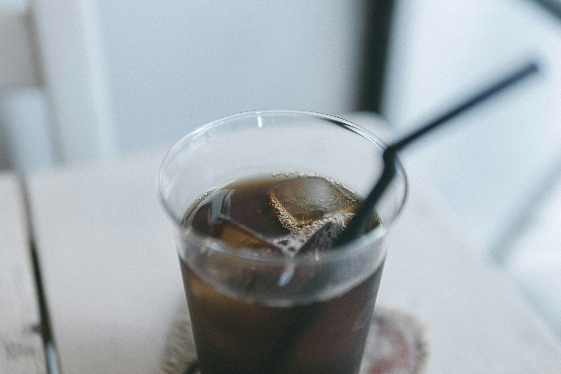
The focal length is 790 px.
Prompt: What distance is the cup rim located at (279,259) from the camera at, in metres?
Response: Roughly 0.25 m from the viewpoint.

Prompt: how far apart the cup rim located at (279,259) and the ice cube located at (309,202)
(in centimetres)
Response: Best guess: 7 cm.

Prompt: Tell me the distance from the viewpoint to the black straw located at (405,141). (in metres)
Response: The camera is 0.28 m from the black straw located at (405,141).

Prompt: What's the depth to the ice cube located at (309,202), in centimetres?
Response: That's 31 cm.

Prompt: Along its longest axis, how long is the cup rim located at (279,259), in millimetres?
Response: Maybe 81 mm.

